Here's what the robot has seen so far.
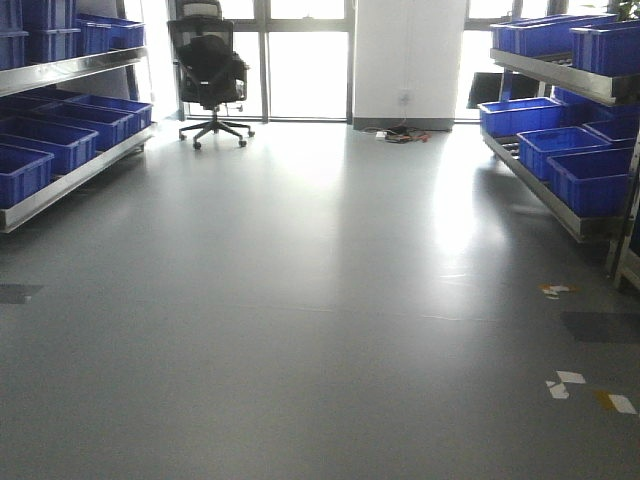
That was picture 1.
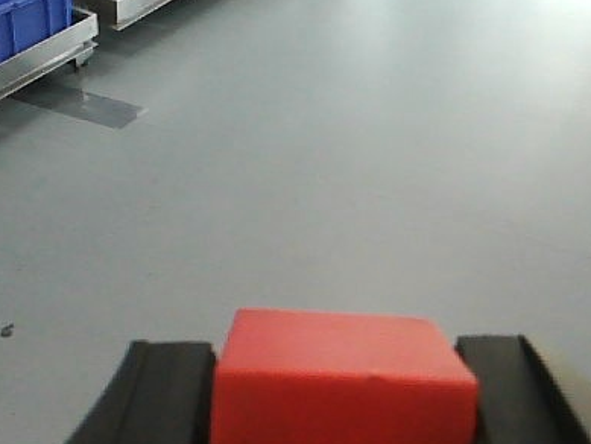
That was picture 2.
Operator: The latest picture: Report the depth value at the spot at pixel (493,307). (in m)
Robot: 1.52
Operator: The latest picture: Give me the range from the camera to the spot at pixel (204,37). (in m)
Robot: 2.66
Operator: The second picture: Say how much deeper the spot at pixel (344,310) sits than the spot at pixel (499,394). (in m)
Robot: 1.43
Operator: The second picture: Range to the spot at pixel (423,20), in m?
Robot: 2.71
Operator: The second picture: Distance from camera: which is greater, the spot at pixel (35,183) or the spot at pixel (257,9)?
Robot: spot at pixel (257,9)
